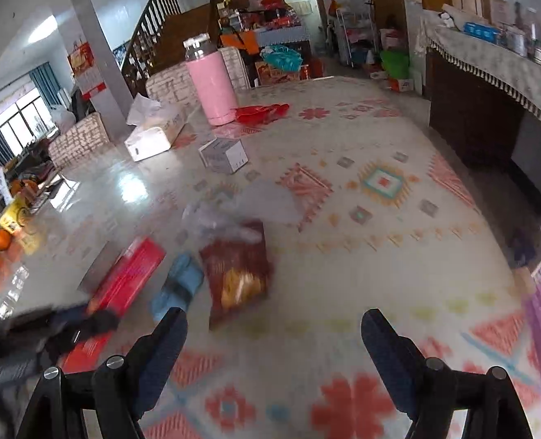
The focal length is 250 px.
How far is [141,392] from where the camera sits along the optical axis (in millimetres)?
56

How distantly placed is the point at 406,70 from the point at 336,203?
298.6 cm

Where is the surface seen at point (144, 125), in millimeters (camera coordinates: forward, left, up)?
(424, 244, 188)

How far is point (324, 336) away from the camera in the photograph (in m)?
0.158

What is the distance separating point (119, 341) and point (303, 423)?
181 mm

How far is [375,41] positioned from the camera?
2.731 metres

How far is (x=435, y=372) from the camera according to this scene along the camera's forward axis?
5.7cm

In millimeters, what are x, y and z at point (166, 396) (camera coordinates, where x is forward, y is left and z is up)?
(146, 81, -133)

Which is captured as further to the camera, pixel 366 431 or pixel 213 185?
pixel 213 185

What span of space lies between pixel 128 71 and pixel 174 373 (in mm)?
3785

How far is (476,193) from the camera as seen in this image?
0.209m

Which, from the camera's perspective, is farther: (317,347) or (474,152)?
(474,152)

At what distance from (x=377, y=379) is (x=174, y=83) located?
105.8 cm

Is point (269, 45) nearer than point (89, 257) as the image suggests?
No

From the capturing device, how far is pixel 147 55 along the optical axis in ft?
9.685

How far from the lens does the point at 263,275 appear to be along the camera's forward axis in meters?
0.170

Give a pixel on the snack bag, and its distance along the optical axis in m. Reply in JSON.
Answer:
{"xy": [237, 275], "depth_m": 0.170}

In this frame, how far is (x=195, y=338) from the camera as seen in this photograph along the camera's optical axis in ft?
0.583
